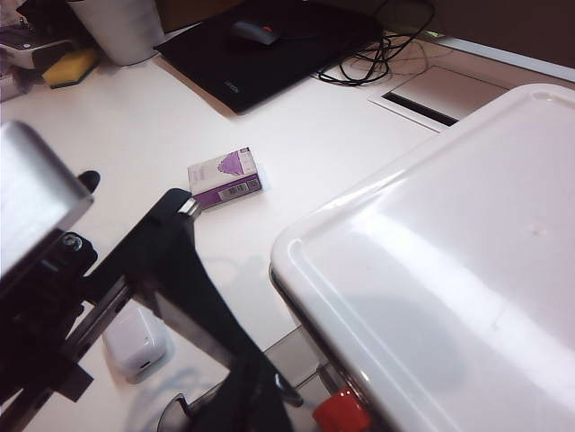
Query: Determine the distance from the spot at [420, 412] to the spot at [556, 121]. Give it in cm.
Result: Roughly 14.8 centimetres.
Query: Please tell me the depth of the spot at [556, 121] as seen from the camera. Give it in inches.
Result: The camera is 7.4 inches from the spot at [556, 121].
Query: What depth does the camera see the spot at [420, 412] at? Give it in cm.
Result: I'd say 11.9 centimetres.
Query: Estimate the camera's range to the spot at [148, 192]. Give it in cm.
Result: It's about 51.1 centimetres away.
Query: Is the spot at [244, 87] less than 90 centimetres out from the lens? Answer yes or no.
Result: yes
